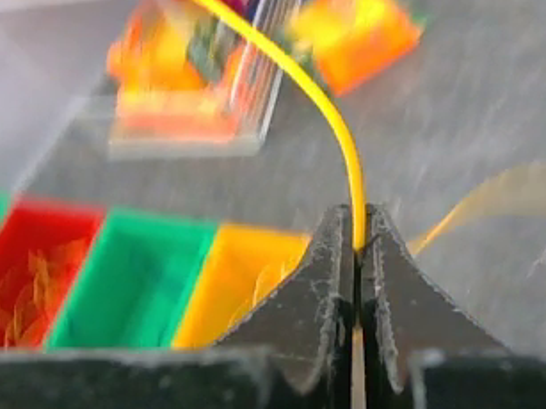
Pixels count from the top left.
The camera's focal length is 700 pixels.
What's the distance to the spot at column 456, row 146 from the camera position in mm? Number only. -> 653
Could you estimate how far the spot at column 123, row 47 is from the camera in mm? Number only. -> 756
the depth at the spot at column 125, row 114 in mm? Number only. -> 783
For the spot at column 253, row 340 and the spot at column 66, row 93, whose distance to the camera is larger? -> spot at column 66, row 93
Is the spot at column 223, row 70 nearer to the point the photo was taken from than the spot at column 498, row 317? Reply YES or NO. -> NO
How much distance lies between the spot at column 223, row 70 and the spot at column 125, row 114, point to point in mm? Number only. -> 126
